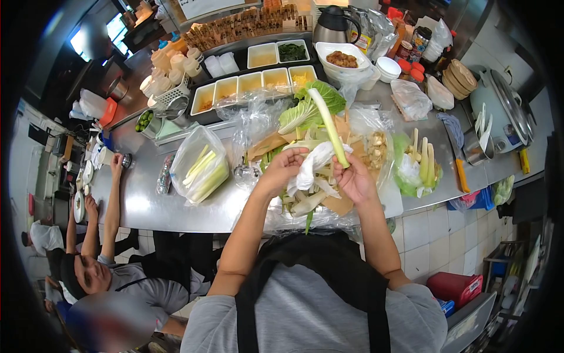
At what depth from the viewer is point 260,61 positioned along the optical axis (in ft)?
1.998

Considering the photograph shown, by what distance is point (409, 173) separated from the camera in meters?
0.467

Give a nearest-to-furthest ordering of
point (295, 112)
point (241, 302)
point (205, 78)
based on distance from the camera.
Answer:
point (241, 302), point (295, 112), point (205, 78)

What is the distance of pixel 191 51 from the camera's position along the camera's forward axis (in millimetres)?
477

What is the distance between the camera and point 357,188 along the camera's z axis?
338 millimetres

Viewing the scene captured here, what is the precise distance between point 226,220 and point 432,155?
0.730 m

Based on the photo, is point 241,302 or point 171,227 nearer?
point 241,302

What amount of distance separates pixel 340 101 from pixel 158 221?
2.522 ft

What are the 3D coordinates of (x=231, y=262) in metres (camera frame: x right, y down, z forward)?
(-0.111, 0.178, 0.333)

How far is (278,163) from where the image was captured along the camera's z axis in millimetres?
366

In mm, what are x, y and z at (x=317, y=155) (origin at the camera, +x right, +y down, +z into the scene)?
(67, -44, 366)

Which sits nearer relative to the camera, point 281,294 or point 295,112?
point 281,294

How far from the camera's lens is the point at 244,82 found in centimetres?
59.0

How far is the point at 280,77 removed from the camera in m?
0.594

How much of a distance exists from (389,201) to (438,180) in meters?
0.222

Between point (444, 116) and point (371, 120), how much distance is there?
1.496ft

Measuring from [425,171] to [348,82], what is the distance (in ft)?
1.232

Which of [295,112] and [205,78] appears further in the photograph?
[205,78]

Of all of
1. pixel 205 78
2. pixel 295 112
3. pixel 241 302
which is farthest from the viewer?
pixel 205 78

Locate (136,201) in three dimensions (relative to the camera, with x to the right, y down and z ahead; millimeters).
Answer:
(-663, 108, 594)

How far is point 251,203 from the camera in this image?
35.0 cm

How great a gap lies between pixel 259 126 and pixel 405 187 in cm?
47.1

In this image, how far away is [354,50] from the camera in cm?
44.6
